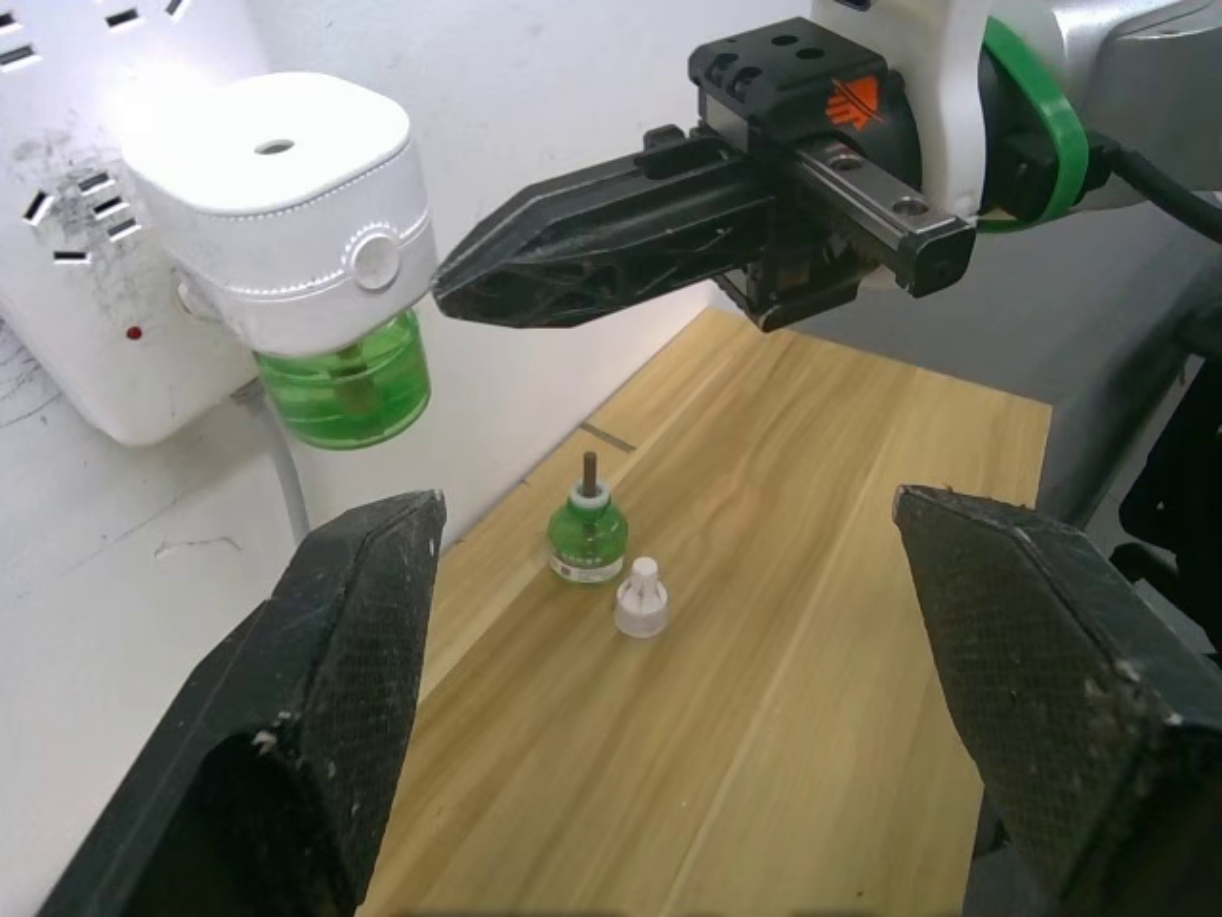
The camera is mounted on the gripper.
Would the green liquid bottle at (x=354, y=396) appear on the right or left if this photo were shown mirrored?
Right
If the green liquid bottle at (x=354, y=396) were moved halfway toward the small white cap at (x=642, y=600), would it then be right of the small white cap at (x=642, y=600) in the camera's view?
No
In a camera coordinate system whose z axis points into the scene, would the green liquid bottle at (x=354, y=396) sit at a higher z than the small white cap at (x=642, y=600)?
No
